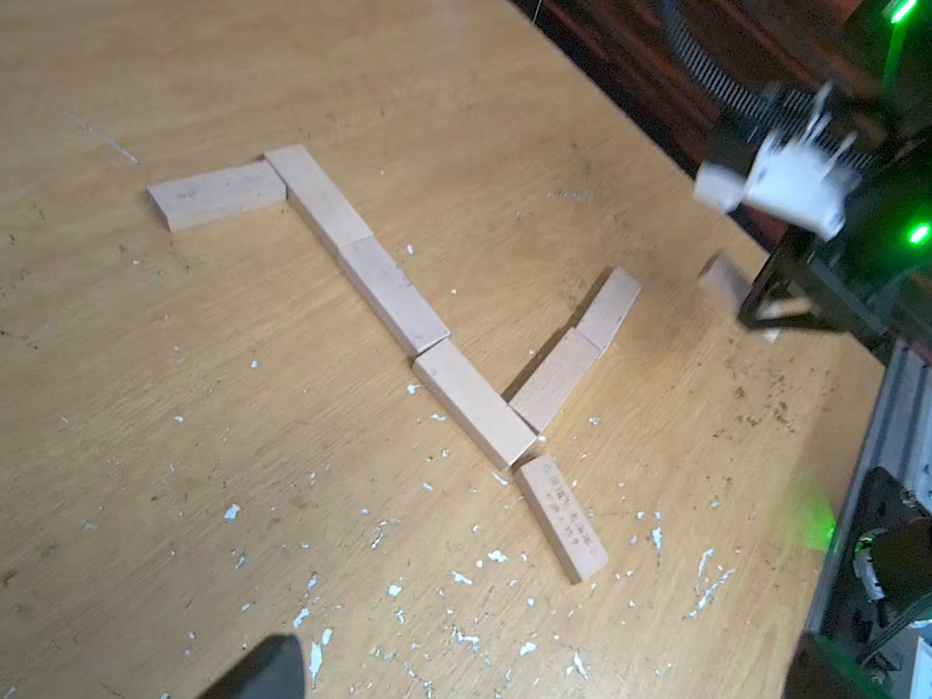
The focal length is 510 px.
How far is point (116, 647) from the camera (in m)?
0.221
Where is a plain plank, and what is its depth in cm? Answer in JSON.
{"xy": [207, 199], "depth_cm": 32.7}
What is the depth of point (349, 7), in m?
0.503
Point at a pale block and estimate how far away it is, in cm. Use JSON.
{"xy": [449, 375], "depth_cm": 33.7}
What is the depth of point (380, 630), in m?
0.263
